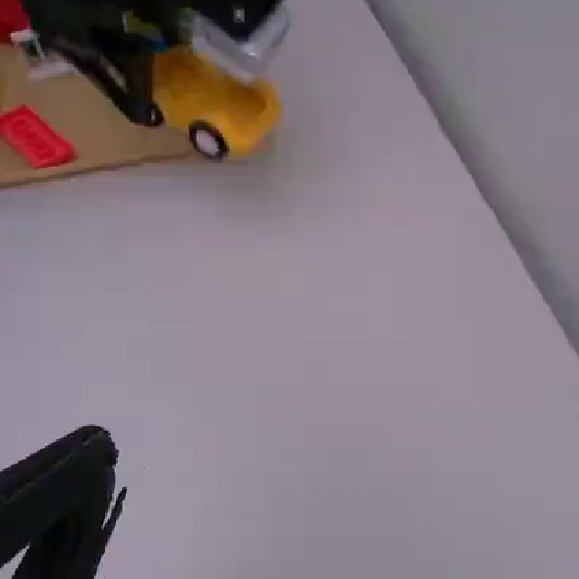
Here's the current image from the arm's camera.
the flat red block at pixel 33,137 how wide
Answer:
About 3.2 cm
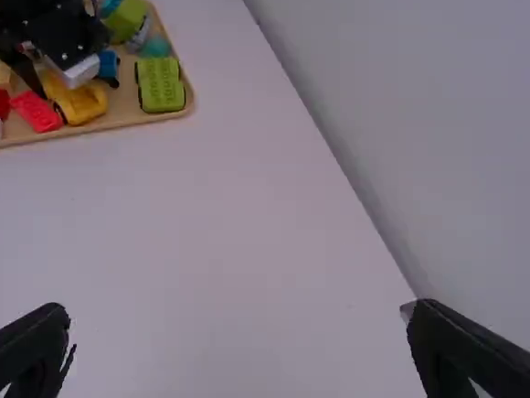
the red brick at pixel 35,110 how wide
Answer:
About 3.2 cm
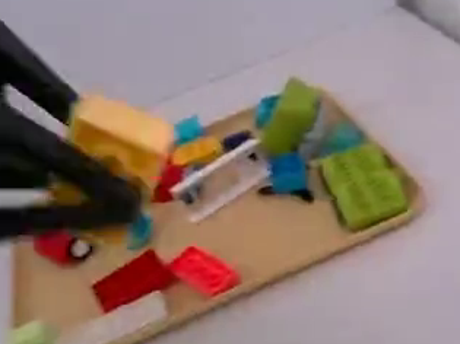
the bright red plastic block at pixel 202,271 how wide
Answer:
About 3.6 cm
